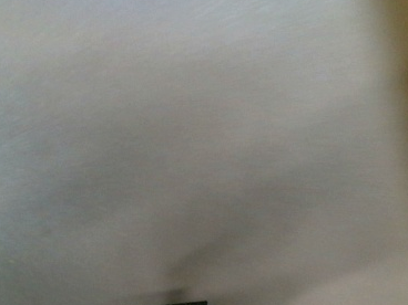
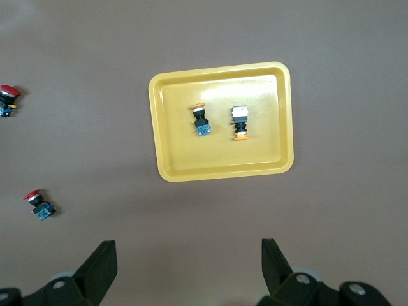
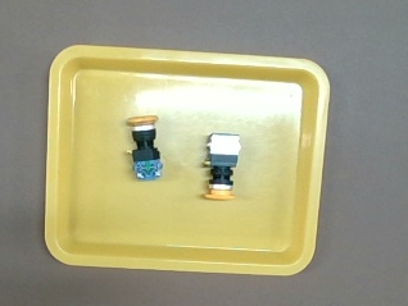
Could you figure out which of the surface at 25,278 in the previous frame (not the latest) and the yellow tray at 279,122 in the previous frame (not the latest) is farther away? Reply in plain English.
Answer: The surface at 25,278 in the previous frame (not the latest) lies farther out.
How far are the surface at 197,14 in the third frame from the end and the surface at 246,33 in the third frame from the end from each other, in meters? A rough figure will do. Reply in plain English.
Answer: roughly 0.02 m
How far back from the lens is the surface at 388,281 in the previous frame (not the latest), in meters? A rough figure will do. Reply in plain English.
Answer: About 0.65 m.
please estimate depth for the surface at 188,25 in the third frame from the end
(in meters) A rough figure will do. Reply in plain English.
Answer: 0.16 m from the camera.
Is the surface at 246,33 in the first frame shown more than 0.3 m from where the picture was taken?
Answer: no
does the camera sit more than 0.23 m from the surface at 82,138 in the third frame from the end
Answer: no
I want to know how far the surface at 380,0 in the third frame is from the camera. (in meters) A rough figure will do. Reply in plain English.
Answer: 0.65 m from the camera.
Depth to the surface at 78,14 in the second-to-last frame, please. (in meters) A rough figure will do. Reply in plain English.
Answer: Around 0.60 m.
